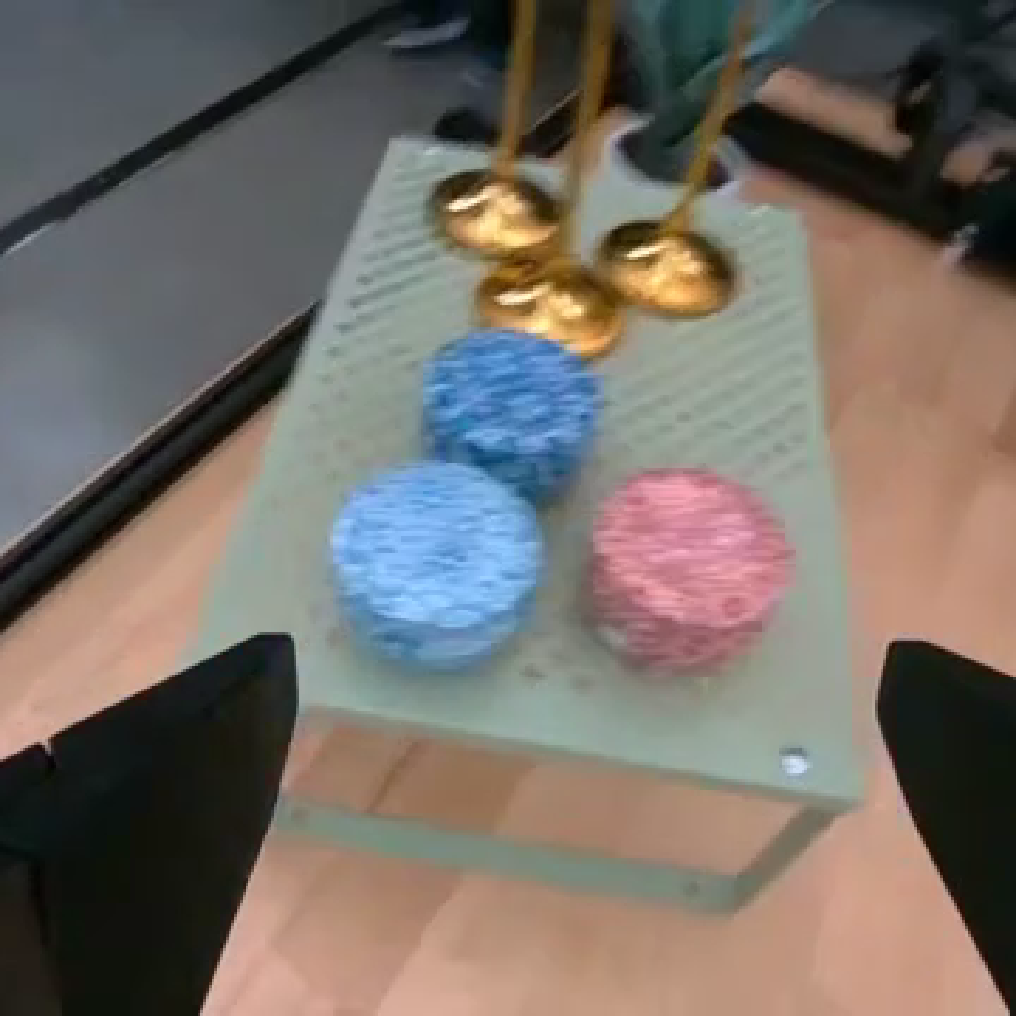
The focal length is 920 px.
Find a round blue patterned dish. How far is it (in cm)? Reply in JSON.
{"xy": [438, 534], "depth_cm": 28.0}
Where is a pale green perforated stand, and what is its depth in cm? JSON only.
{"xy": [712, 385], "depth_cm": 39.7}
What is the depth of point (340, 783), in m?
0.409
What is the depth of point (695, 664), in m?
0.285
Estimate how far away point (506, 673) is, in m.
0.296
